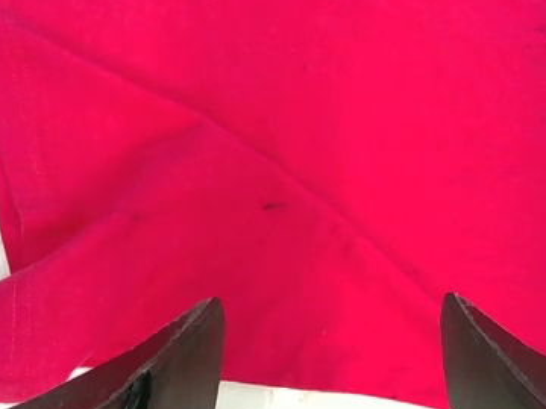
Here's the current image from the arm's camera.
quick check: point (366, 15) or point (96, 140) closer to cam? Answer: Point (96, 140)
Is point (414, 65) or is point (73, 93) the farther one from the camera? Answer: Point (414, 65)
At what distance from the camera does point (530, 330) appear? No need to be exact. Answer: 38 cm
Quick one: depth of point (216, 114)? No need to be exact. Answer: 35 cm
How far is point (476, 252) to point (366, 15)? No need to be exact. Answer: 17 cm
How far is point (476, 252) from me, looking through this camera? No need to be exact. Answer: 38 cm
